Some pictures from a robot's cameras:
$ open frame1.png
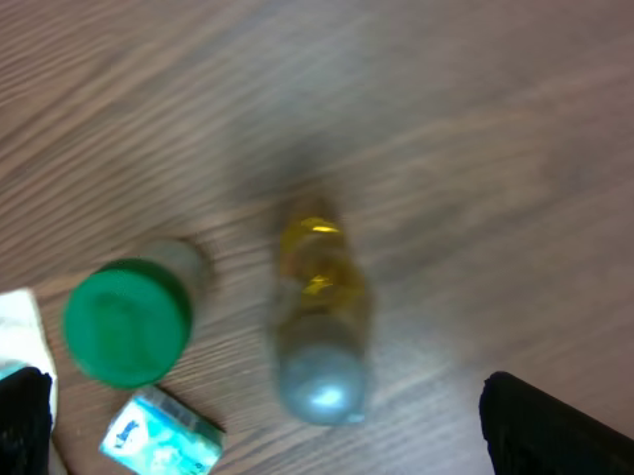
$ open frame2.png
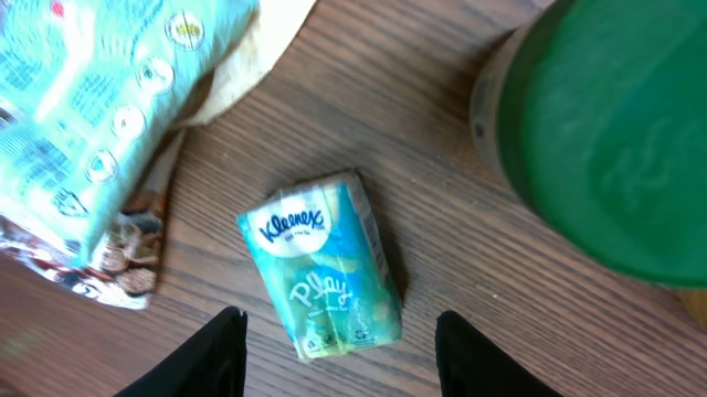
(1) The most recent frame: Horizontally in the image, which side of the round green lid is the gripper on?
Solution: left
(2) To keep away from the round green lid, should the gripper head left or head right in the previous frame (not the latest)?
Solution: right
